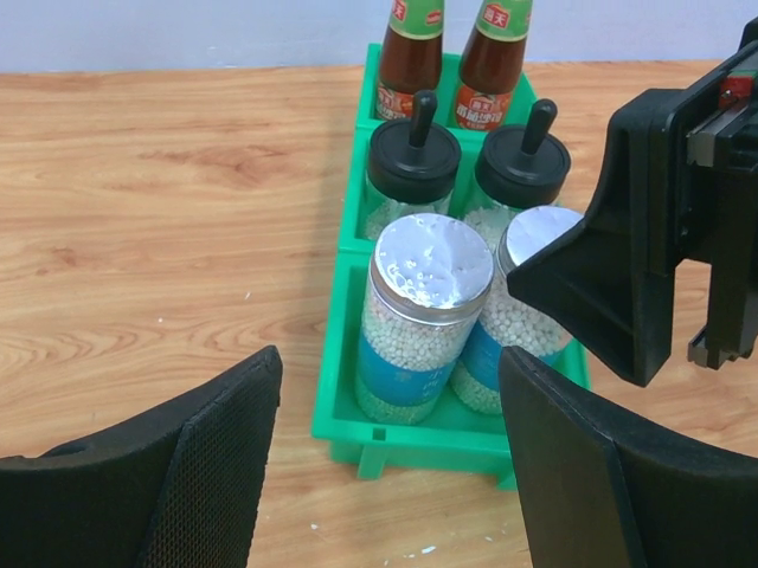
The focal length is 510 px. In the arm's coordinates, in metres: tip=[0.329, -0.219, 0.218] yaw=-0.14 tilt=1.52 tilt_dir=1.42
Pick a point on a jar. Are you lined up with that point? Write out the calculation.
Jar: at (432, 260)
Where the gripper would land if it went straight down: (356, 520)
Gap right in the image: about 0.023 m
Gap up in the image: about 0.077 m
Image right, in the arm's axes = (cos(yaw), sin(yaw)) = (cos(-0.14), sin(-0.14)) = (0.990, -0.140)
Image up, in the arm's axes = (-sin(yaw), cos(yaw)) = (0.140, 0.990)
Move = gap right * image right + gap up * image up = 0.023 * (0.990, -0.140) + 0.077 * (0.140, 0.990) = (0.034, 0.073) m
Goal = tip + move = (0.329, -0.219) + (0.034, 0.073) = (0.363, -0.146) m
Length of the move = sqrt(0.034^2 + 0.073^2) = 0.081 m
Lined up (within 0.02 m)? 0.081 >= 0.02, so no
